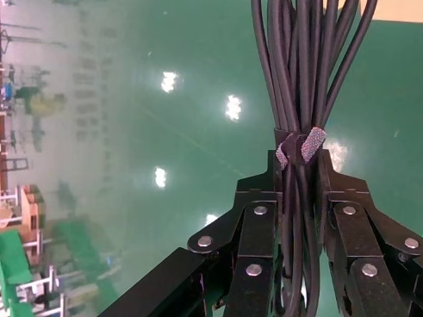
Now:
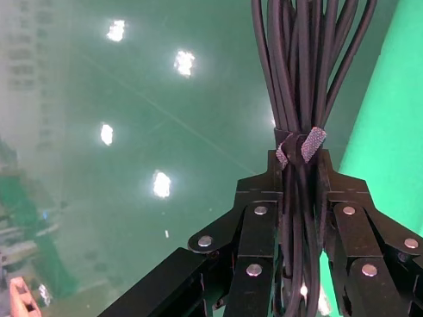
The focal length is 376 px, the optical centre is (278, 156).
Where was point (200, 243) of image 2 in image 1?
on the gripper
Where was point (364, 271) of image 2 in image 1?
on the gripper
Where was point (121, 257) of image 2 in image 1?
hidden
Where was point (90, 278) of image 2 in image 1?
out of view
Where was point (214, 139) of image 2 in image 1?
hidden
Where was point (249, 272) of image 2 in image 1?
on the gripper
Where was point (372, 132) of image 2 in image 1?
out of view
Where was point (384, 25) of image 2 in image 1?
out of view
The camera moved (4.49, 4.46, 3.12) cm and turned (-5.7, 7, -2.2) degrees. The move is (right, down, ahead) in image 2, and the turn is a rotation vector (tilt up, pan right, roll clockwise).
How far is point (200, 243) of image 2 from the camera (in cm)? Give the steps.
Match in image 1: it moves with the camera, so can't triangulate
Depth ≈ 10.7 cm
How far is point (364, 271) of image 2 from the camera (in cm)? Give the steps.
Match in image 1: it moves with the camera, so can't triangulate
Depth ≈ 9.3 cm
